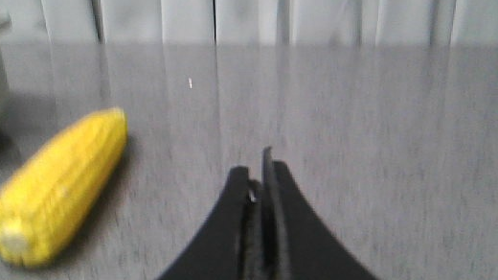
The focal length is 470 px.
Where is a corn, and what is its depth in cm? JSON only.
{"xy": [39, 209], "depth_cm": 28.2}
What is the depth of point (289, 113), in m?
0.51
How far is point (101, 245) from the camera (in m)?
0.31
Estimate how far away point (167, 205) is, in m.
0.35
